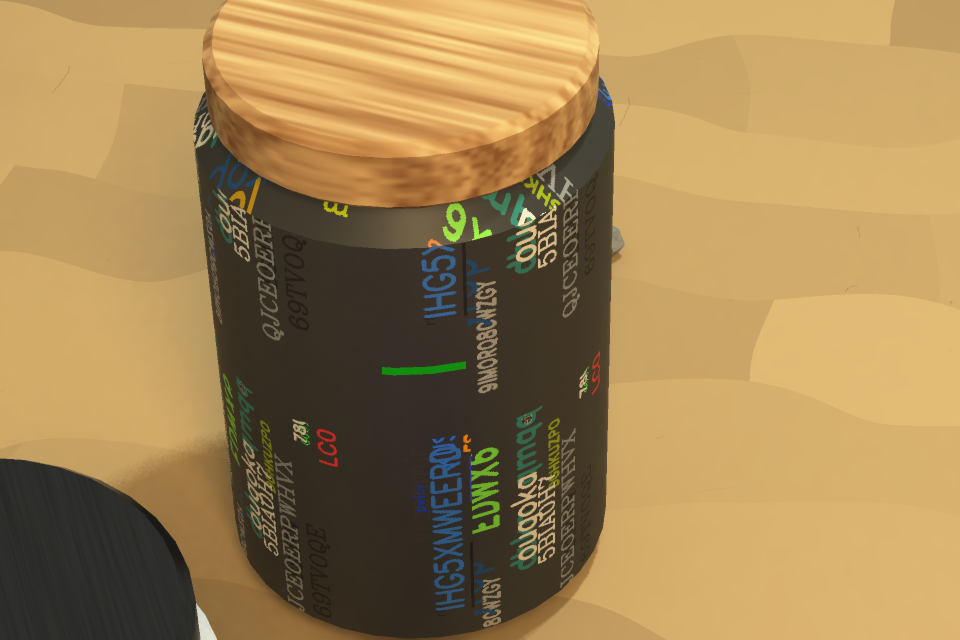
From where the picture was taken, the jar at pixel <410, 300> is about 458 millimetres away.
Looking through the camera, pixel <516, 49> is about 463 millimetres away.
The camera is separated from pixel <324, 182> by 448 millimetres.
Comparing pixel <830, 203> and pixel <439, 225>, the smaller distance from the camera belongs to pixel <439, 225>.
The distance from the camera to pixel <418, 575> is 505 millimetres.
